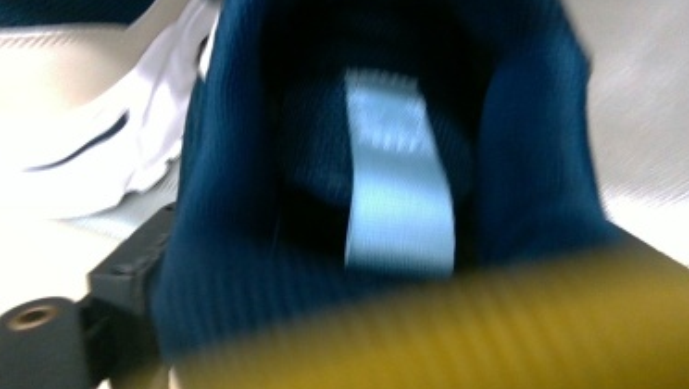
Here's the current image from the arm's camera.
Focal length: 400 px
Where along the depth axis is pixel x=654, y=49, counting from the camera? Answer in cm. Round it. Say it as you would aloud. Eighteen centimetres.
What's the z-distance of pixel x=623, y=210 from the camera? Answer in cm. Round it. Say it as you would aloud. Fifteen centimetres.
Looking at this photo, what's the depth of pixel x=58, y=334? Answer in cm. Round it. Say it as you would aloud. Six centimetres.
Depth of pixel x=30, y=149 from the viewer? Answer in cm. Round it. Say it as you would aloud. Thirteen centimetres.
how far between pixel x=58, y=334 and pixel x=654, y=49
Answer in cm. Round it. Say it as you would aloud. Twenty-three centimetres.
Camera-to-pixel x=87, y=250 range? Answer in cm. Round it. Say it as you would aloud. Fifteen centimetres.
